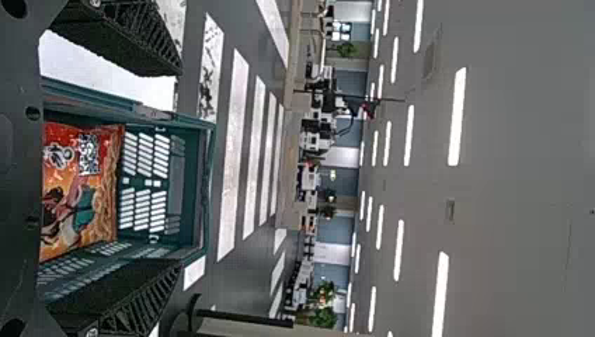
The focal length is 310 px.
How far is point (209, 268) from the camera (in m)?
3.00
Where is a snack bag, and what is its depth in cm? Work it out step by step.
Pixel: (82, 150)
Endpoints: (80, 246), (83, 129)
Size in the image = sqrt((83 - 80)**2 + (246 - 129)**2) = 117 px
Physical size ~ 14.3 cm
Depth = focal length * physical size / size in the image = 310 * 14.3 / 117 = 37.9 cm
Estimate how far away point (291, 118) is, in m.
7.02
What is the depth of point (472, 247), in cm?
328.8
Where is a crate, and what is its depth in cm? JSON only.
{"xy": [167, 146], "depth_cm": 47.0}
